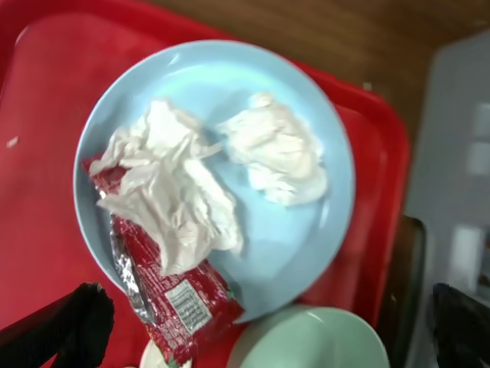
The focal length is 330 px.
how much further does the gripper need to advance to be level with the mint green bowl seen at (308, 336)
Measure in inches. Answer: About 4.3 inches
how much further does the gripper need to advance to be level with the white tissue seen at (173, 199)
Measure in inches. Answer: About 3.8 inches
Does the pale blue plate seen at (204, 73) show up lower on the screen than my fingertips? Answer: No
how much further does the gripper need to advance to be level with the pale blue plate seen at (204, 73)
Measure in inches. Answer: About 6.6 inches
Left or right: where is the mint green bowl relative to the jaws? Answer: Right
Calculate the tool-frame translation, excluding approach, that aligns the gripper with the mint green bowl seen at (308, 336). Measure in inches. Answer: 1.2 inches right; 5.8 inches down
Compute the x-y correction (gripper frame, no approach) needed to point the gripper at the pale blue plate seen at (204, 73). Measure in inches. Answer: 1.8 inches left; 1.6 inches up
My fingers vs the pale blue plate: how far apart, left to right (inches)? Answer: 1.8 inches left
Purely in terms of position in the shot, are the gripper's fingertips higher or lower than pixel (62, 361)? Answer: Higher
